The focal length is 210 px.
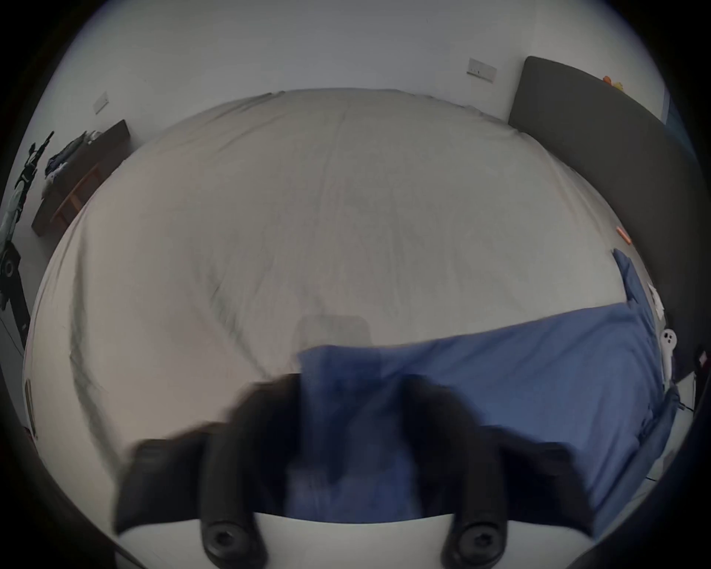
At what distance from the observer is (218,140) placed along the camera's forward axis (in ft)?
1.01

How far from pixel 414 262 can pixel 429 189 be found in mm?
110

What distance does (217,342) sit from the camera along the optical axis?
0.11 m

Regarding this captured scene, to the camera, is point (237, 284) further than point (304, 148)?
No

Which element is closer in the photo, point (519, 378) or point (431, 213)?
point (519, 378)

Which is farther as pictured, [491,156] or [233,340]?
[491,156]

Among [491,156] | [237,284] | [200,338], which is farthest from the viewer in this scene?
[491,156]

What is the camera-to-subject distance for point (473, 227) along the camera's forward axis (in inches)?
6.99

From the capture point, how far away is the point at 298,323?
0.12 metres

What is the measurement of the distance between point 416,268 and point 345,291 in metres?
0.06

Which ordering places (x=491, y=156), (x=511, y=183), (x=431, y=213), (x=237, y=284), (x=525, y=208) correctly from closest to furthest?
(x=237, y=284), (x=431, y=213), (x=525, y=208), (x=511, y=183), (x=491, y=156)

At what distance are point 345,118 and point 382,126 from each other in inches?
3.46

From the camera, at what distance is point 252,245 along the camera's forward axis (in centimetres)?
15.5

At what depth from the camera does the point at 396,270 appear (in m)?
0.15

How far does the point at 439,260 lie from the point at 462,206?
89mm

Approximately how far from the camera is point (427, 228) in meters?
0.17

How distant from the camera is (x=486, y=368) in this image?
135 mm

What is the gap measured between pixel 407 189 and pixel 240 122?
1.653 feet

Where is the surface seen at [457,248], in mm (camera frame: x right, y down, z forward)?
(85, -31, 162)

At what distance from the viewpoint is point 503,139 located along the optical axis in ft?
1.35

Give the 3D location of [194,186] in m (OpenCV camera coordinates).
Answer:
(-0.218, -0.134, 0.210)

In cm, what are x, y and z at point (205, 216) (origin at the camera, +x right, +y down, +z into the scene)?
(-15.6, -7.2, 17.5)
